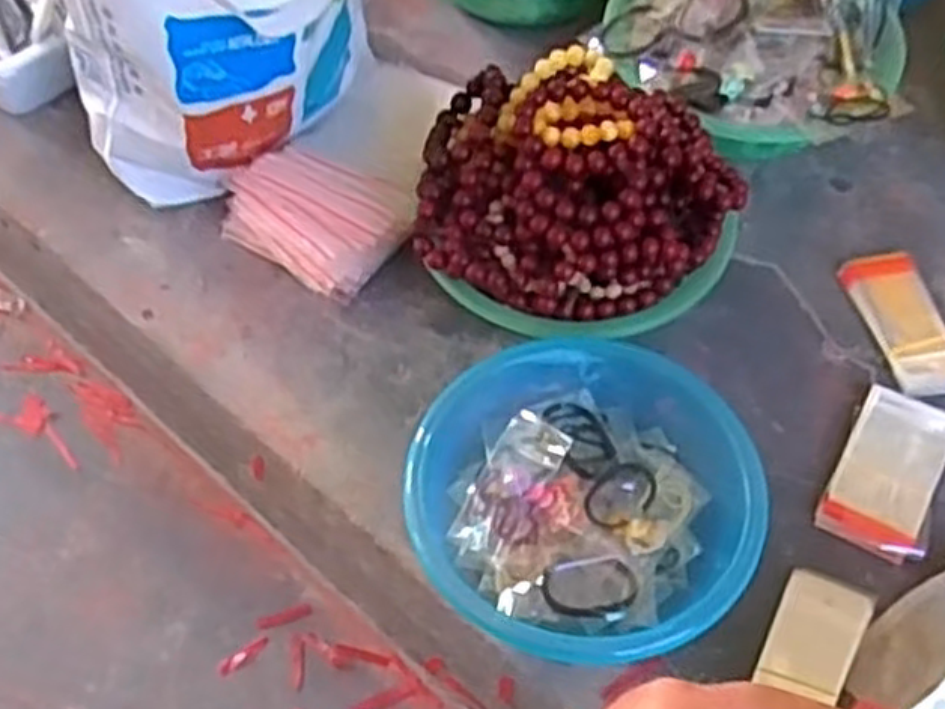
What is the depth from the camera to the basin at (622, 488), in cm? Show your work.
Edges: (401, 503), (771, 503)
True size parallel to the image plane ≈ 25.1 cm
Size in pixels = 771 - 401 = 370 px
Focal length ≈ 1020 px
Distance = focal length * true size / size in pixels = 1020 * 25.1 / 370 = 69.2 cm
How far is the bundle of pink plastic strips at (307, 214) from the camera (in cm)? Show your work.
Edges: (233, 178), (396, 251)
True size parallel to the image plane ≈ 14.2 cm
Size in pixels = sqrt((396 - 233)^2 + (251 - 178)^2) = 179 px
Distance = focal length * true size / size in pixels = 1020 * 14.2 / 179 = 80.9 cm
